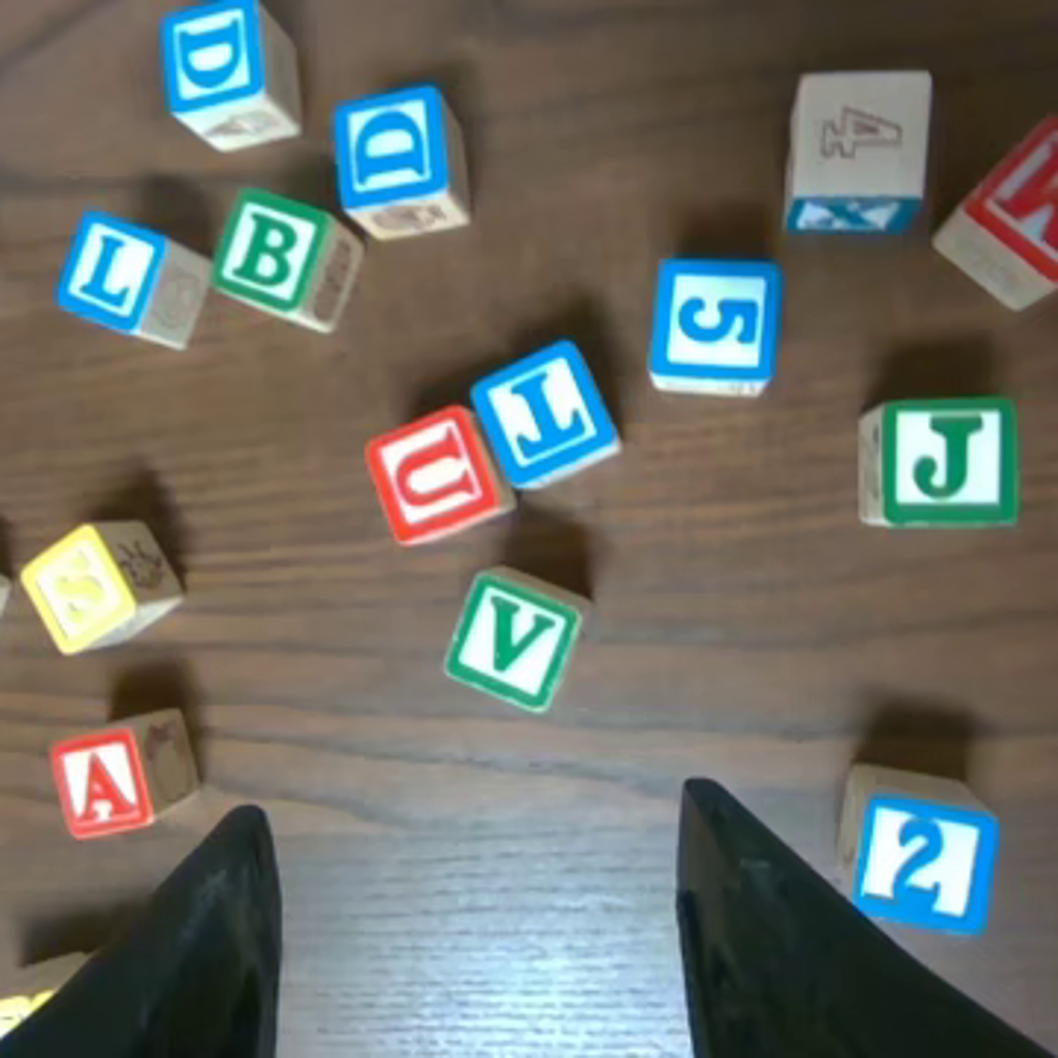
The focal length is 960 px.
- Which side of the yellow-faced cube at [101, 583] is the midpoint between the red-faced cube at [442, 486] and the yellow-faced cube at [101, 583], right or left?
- right
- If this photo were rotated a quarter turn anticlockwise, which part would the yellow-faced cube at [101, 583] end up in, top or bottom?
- bottom
